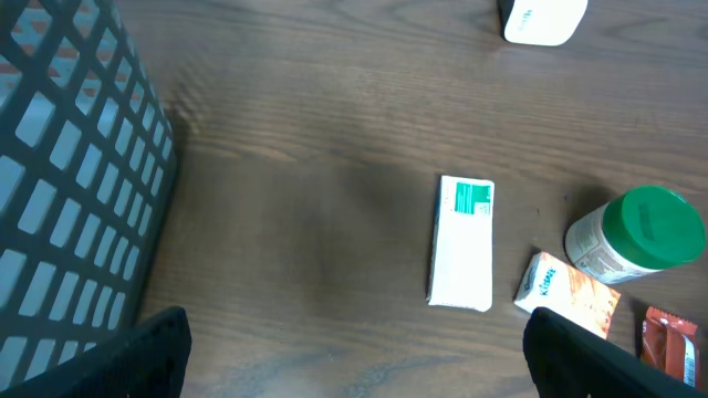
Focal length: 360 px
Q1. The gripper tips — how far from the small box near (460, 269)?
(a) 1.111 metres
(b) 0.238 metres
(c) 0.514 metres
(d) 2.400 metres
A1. (b)

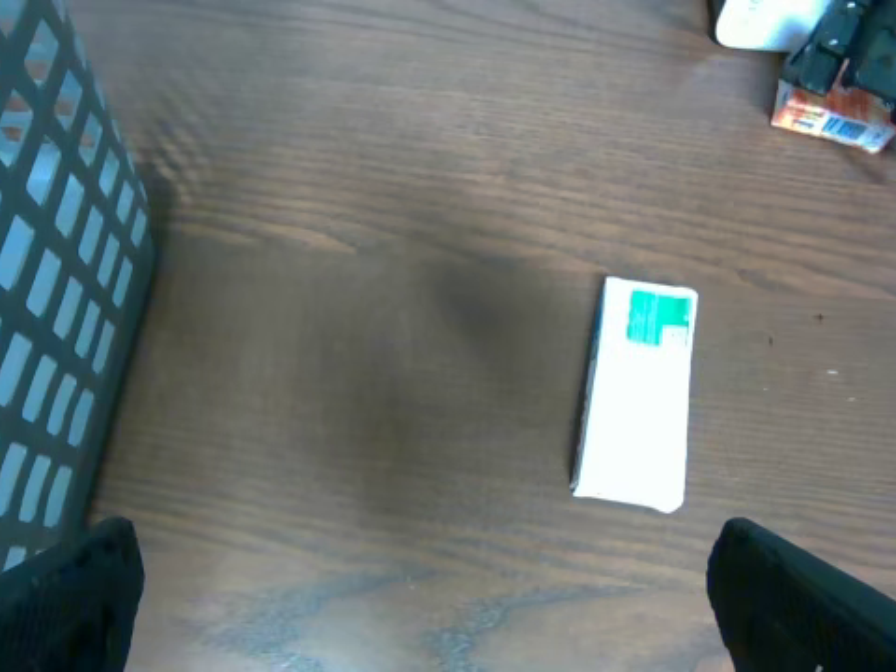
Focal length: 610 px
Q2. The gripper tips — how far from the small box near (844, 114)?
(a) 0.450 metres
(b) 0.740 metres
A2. (a)

